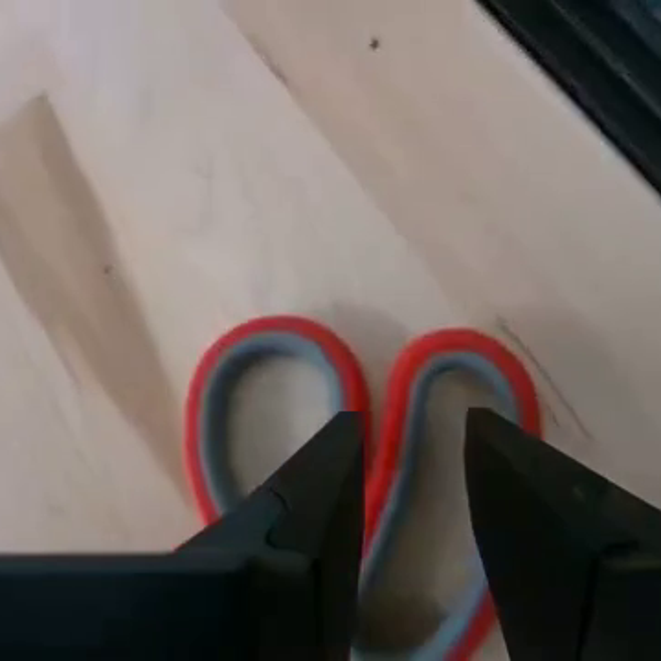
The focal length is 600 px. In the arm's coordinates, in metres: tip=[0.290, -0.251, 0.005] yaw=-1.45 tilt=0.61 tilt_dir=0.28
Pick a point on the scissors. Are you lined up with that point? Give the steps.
Scissors: at (448, 349)
Where the gripper would land if lowered vertically: (426, 445)
Gap right in the image: about 0.004 m
Gap up in the image: about 0.020 m
Image right, in the arm's axes = (cos(yaw), sin(yaw)) = (cos(-1.45), sin(-1.45)) = (0.121, -0.993)
Image up, in the arm's axes = (-sin(yaw), cos(yaw)) = (0.993, 0.121)
Move = gap right * image right + gap up * image up = 0.004 * (0.121, -0.993) + 0.020 * (0.993, 0.121) = (0.020, -0.002) m
New position = tip + move = (0.290, -0.251) + (0.020, -0.002) = (0.310, -0.253) m
Length of the move = sqrt(0.020^2 + (-0.002)^2) = 0.02010 m
Lined up (within 0.02 m)? 0.02010 >= 0.02, so no
